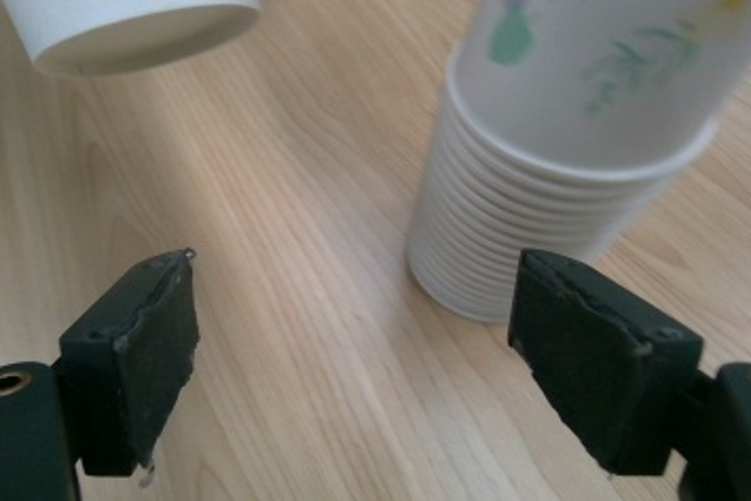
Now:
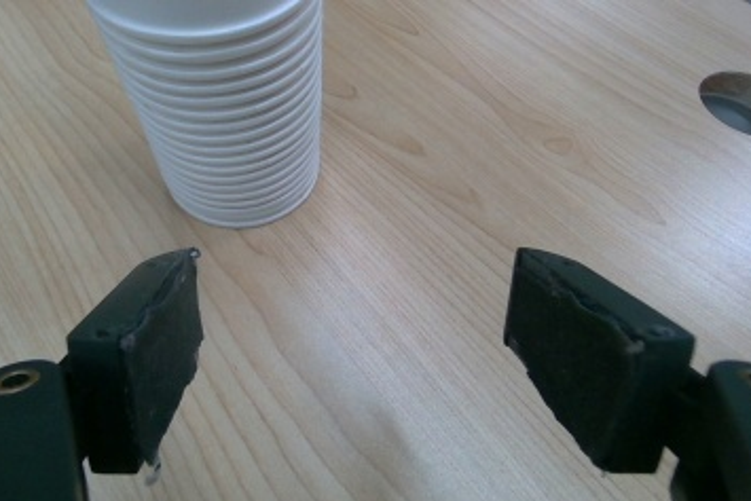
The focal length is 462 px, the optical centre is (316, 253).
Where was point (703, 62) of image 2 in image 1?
out of view
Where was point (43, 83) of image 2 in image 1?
[277, 134]
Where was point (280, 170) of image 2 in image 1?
hidden
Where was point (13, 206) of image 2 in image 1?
[256, 260]
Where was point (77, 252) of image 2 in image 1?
[320, 321]
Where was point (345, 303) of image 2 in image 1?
hidden
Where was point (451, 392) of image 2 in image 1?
out of view
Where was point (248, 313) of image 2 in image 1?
[501, 421]
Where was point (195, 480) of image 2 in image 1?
out of view
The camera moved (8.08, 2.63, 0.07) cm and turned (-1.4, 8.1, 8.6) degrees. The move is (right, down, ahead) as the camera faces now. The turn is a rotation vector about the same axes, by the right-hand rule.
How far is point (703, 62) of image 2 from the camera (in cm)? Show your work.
Match in image 1: out of view, so can't triangulate
Depth ~ 25.8 cm
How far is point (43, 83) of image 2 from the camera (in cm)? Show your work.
Match in image 1: (277, 134)
Lens distortion: small
Without the rotation = (277, 134) rotated by (1.4, -8.1, -8.6) degrees = (191, 131)
Parallax in x = 191 - 43 = 148 px
Pixels from centre = 191 - 316 = -125 px
Depth = (focal length * move right - pixels from centre * move ahead) / parallax = (462 * 8.08 - (-125) * 0.07) / 148 = (3732.96 - (-8.75)) / 148 = 3741.71 / 148 = 25.3 cm
